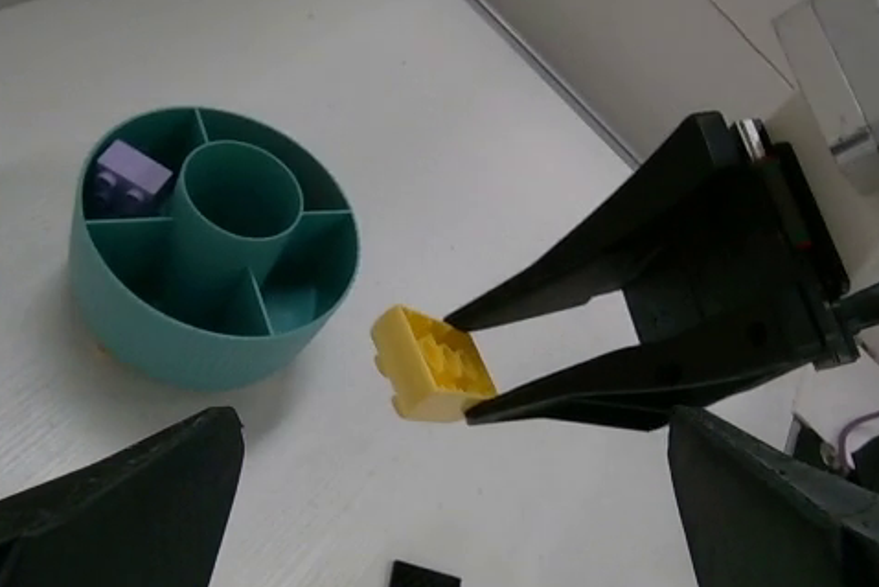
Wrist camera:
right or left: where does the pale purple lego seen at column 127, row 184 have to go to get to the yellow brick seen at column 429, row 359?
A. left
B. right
B. right
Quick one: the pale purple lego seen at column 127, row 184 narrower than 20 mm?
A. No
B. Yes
A. No
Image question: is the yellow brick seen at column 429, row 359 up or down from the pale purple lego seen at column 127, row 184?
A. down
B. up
A. down
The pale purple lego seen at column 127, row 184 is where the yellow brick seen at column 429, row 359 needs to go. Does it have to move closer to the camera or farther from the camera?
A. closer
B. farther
B. farther
